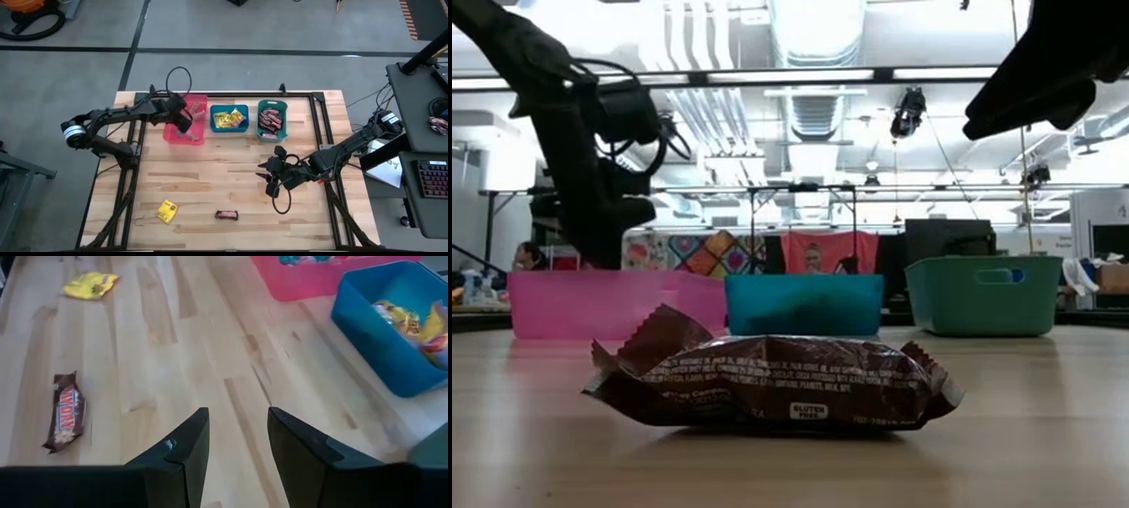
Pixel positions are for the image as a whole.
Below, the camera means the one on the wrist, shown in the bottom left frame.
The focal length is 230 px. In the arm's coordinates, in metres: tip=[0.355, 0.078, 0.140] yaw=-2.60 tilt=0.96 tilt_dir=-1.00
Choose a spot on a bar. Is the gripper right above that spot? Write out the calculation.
Bar: pixel (66, 410)
Spot straight below the gripper: (240, 481)
Offset right in the picture: about -0.188 m
Offset up in the picture: about 0.068 m
Picture right, in the arm's axes = (cos(yaw), sin(yaw)) = (cos(-2.60), sin(-2.60)) = (-0.857, -0.516)
Picture up, in the arm's axes = (-sin(yaw), cos(yaw)) = (0.516, -0.857)
Move = offset right * picture right + offset up * picture up = -0.188 * (-0.857, -0.516) + 0.068 * (0.516, -0.857) = (0.196, 0.039) m
New position = tip + move = (0.355, 0.078) + (0.196, 0.039) = (0.551, 0.117) m
Length of the move = sqrt(0.196^2 + 0.039^2) = 0.200 m
Lined up (within 0.02 m)? 0.200 >= 0.02, so no
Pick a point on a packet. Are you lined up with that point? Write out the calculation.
Packet: pixel (90, 284)
Spot straight below the gripper: (240, 481)
Offset right in the picture: about -0.249 m
Offset up in the picture: about 0.318 m
Picture right, in the arm's axes = (cos(yaw), sin(yaw)) = (cos(-2.60), sin(-2.60)) = (-0.857, -0.516)
Picture up, in the arm's axes = (-sin(yaw), cos(yaw)) = (0.516, -0.857)
Move = offset right * picture right + offset up * picture up = -0.249 * (-0.857, -0.516) + 0.318 * (0.516, -0.857) = (0.377, -0.144) m
New position = tip + move = (0.355, 0.078) + (0.377, -0.144) = (0.732, -0.066) m
Length of the move = sqrt(0.377^2 + (-0.144)^2) = 0.404 m
Lined up (within 0.02 m)? 0.404 >= 0.02, so no
